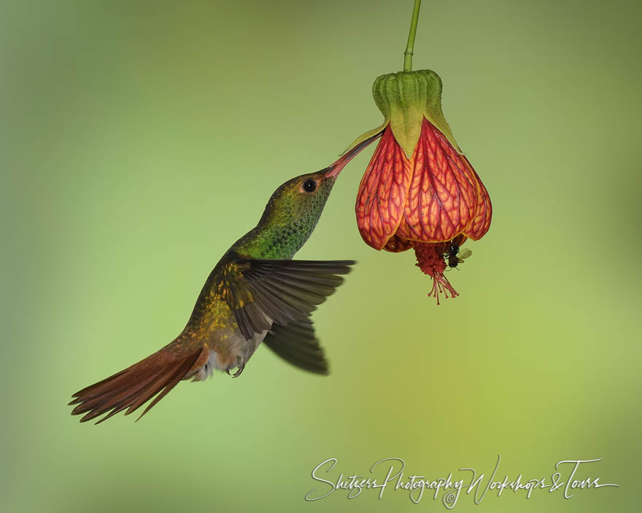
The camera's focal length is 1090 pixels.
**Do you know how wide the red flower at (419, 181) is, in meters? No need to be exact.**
Approximately 0.03 m.

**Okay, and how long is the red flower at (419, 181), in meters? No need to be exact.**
Approximately 0.05 m.

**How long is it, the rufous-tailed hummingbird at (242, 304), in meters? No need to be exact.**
Approximately 0.10 m.

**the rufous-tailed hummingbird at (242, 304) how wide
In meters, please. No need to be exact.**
Approximately 0.04 m.

